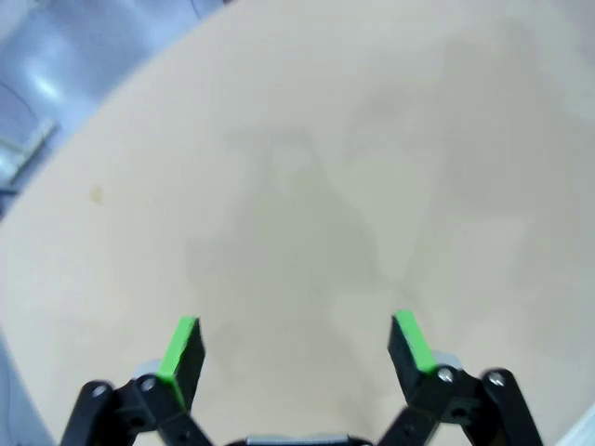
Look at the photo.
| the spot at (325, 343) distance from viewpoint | 0.27 meters. |
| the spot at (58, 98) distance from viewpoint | 1.49 meters. |
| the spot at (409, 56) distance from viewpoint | 0.29 meters. |
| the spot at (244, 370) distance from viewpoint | 0.27 meters. |
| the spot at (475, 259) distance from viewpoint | 0.26 meters. |
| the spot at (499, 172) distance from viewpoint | 0.26 meters. |
